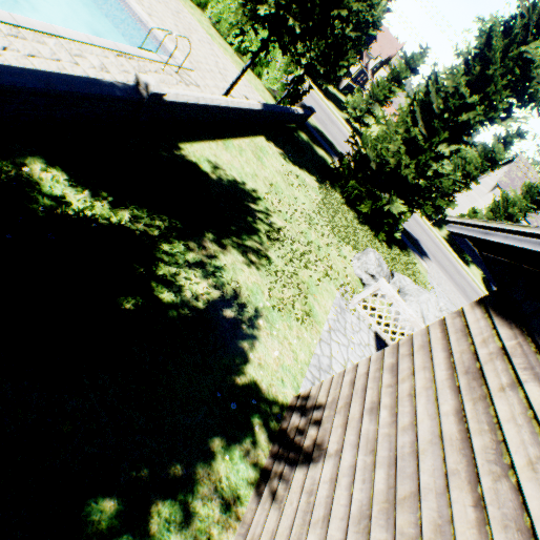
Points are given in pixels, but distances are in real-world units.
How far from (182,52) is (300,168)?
5.82 m

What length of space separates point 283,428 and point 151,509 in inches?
81.2

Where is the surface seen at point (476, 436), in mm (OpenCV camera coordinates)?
(1603, 1285, 2593)

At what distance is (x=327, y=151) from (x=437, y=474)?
17.7 metres

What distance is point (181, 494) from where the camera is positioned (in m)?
3.72

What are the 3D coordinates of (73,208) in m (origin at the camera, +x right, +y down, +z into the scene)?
(-2.70, -0.85, 4.72)

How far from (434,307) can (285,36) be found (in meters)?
9.17

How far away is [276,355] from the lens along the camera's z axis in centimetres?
600

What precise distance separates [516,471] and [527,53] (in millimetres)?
13675

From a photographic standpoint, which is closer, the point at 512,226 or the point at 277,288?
the point at 512,226

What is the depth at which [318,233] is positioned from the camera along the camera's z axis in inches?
420

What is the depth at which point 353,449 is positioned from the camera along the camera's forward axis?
11.6 feet

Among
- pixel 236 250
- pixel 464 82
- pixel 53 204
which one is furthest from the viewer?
pixel 464 82

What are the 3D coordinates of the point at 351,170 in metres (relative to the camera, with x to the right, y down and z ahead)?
(3.55, -4.30, 14.21)

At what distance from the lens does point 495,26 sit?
10559mm

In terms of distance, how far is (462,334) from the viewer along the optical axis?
12.0 ft

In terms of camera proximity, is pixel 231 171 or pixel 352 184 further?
pixel 352 184

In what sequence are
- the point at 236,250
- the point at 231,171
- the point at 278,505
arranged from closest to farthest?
the point at 278,505 → the point at 236,250 → the point at 231,171

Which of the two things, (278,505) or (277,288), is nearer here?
(278,505)

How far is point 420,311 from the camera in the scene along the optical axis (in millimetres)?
10242

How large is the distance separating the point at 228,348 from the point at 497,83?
1208 centimetres

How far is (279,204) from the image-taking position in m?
9.85

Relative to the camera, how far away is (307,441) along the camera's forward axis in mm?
4267
